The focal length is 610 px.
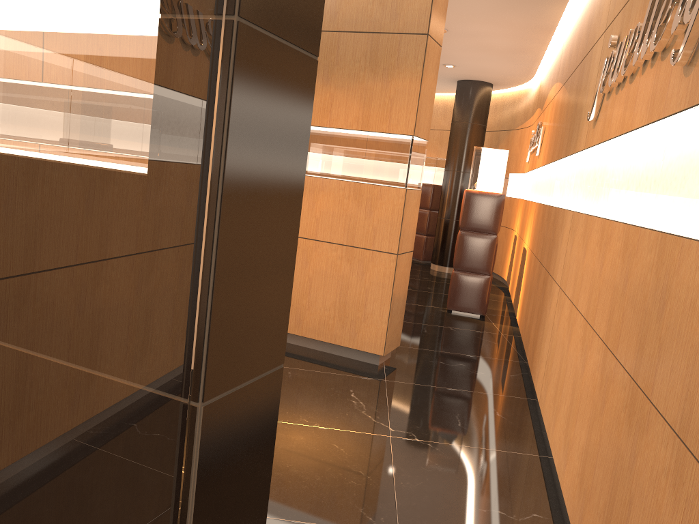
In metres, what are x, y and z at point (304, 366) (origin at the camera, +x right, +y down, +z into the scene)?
(-0.35, 0.81, 4.68)

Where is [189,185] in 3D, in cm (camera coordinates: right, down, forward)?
(-33, -16, 126)

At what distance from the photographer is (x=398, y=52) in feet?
15.1

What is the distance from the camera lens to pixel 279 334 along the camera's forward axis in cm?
173

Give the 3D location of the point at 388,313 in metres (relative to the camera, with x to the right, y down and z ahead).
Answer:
(0.31, 0.41, 4.81)

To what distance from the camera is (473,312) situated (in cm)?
726

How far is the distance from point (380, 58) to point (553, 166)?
2061 mm

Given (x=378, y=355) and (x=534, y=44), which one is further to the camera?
(x=534, y=44)

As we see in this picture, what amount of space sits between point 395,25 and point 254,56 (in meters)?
3.52

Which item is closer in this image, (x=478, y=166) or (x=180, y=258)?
(x=180, y=258)

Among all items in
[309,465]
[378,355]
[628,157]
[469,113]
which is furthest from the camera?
[469,113]

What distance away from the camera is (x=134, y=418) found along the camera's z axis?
118 cm

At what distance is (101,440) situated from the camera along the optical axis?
3.55 feet

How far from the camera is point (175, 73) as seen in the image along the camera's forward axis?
114 centimetres

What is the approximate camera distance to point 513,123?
10.5 meters

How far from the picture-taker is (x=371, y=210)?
4792 millimetres

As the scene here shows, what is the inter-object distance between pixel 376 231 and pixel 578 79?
78.5 inches

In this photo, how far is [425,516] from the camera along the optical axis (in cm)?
279

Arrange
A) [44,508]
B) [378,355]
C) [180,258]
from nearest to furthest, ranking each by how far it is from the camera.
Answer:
1. [44,508]
2. [180,258]
3. [378,355]

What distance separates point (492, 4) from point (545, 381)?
382cm

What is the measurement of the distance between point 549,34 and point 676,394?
19.7ft

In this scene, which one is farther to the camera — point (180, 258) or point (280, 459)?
point (280, 459)

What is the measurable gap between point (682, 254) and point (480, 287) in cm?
545
